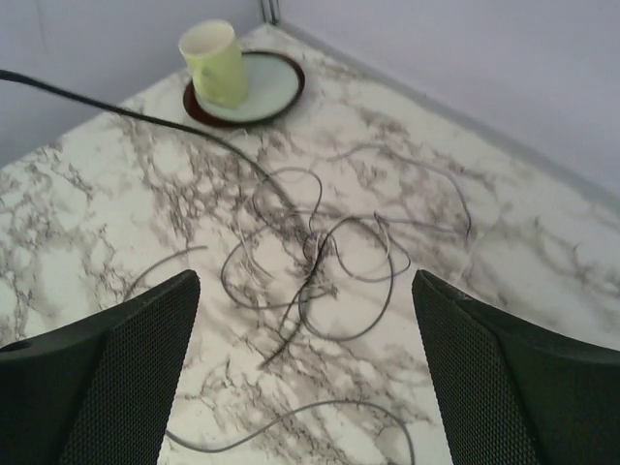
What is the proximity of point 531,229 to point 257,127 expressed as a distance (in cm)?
41.4

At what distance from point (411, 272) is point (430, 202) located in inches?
4.17

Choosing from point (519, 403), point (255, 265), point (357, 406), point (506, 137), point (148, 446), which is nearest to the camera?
point (519, 403)

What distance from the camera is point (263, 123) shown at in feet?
1.99

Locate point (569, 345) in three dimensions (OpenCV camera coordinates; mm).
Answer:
(53, 23, 77)

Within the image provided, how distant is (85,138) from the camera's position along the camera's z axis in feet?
2.08

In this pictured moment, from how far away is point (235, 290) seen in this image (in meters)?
0.45

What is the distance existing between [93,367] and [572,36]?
1.778ft

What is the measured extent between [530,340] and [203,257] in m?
0.44

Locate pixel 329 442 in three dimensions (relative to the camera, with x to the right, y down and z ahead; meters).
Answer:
(0.017, 0.192, 0.349)

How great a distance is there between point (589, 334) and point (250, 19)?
810mm

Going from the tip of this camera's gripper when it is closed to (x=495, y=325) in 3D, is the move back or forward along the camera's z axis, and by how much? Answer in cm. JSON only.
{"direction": "back", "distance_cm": 5.9}

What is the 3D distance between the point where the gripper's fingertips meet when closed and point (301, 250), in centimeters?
31.9

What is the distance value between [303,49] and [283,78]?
0.428ft

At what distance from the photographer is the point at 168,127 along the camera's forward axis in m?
0.63

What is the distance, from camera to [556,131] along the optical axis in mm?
498

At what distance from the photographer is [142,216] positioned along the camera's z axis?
524mm

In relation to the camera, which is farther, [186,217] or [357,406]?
[186,217]

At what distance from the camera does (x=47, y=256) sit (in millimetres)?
504

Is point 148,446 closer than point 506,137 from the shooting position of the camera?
Yes

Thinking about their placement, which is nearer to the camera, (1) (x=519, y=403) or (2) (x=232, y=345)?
(1) (x=519, y=403)

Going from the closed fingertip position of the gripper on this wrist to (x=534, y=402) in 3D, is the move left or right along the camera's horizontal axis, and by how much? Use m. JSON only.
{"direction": "right", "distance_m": 0.046}

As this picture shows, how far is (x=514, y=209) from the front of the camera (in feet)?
1.54

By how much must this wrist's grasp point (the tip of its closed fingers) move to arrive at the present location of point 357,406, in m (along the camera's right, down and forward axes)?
(0.050, 0.147, 0.215)

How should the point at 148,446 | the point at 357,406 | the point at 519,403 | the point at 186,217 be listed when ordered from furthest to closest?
the point at 186,217, the point at 357,406, the point at 148,446, the point at 519,403

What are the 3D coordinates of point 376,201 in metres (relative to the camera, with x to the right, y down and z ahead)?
(0.084, -0.044, 0.499)

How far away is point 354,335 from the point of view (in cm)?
40.3
